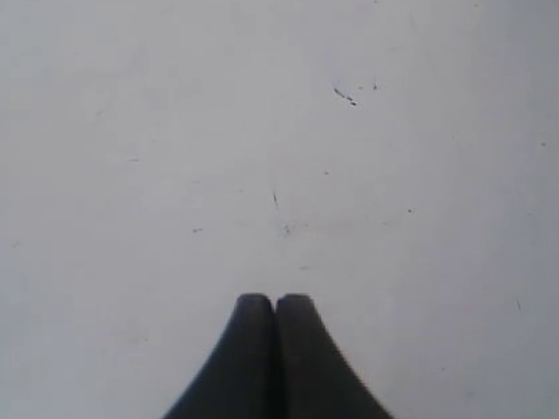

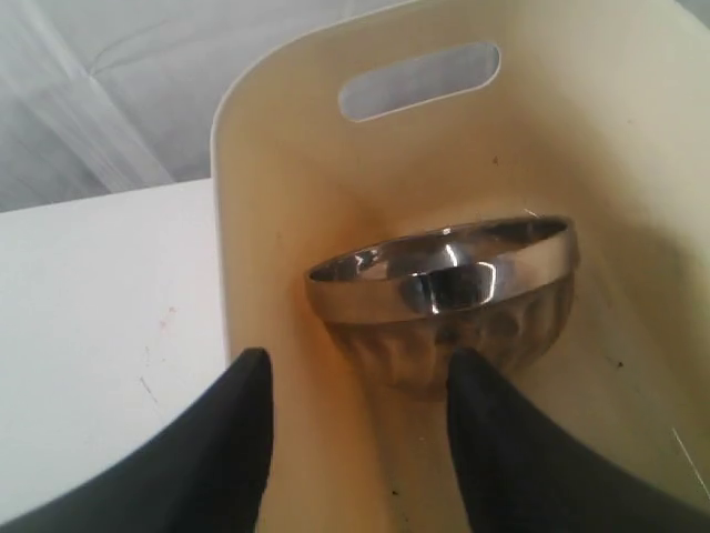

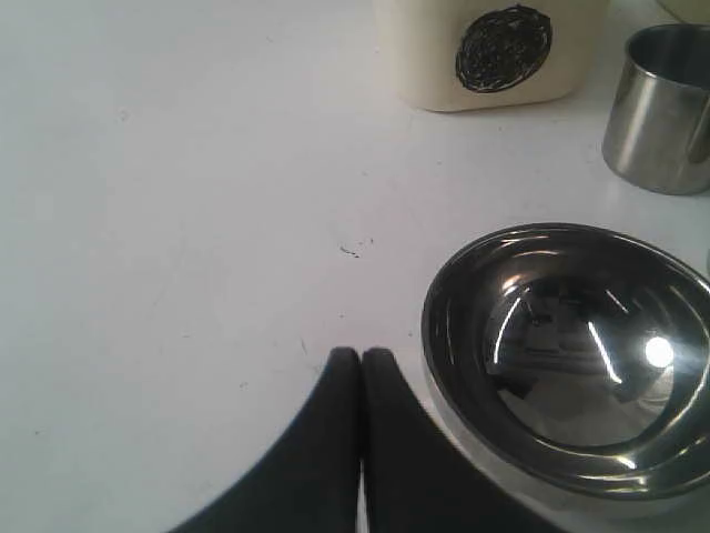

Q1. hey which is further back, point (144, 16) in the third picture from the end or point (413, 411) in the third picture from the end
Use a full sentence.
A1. Of the pair point (144, 16) in the third picture from the end and point (413, 411) in the third picture from the end, the one farther out is point (144, 16) in the third picture from the end.

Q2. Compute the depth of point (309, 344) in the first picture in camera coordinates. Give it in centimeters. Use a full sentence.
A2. The distance from the camera to point (309, 344) in the first picture is 9.8 centimetres.

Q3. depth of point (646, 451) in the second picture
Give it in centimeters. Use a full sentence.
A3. Measured from the camera, point (646, 451) in the second picture is 26.0 centimetres away.

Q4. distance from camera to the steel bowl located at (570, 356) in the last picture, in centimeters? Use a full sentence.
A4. The steel bowl located at (570, 356) in the last picture appears at a camera distance of 24.3 centimetres.

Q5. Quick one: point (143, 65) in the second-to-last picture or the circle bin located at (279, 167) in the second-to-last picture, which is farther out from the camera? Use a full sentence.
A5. In terms of distance to the camera, between the circle bin located at (279, 167) in the second-to-last picture and point (143, 65) in the second-to-last picture the larger belongs to point (143, 65) in the second-to-last picture.

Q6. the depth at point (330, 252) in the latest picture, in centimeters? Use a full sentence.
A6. From where the picture was taken, point (330, 252) in the latest picture is about 32.3 centimetres away.

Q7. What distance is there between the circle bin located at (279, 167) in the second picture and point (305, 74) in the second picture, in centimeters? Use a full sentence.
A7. The distance separating the circle bin located at (279, 167) in the second picture and point (305, 74) in the second picture is roughly 4.3 centimetres.

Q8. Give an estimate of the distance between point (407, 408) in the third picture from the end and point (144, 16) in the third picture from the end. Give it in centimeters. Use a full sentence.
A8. The direct distance between point (407, 408) in the third picture from the end and point (144, 16) in the third picture from the end works out to 22.7 centimetres.

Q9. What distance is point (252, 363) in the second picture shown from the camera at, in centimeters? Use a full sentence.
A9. Point (252, 363) in the second picture shown lies at roughly 10.9 centimetres from the camera.

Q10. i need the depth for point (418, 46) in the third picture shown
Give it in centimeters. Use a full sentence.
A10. The distance between the lens and point (418, 46) in the third picture shown is 37.9 centimetres.

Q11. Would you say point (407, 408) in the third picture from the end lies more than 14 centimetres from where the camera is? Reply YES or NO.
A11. YES

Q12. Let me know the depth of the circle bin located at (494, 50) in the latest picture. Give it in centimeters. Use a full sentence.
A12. Looking through the camera, the circle bin located at (494, 50) in the latest picture is about 37.9 centimetres away.

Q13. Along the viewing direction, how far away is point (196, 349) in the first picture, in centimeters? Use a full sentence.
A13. The distance from the camera to point (196, 349) in the first picture is 22.4 centimetres.

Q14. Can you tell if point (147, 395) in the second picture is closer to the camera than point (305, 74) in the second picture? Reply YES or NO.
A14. NO

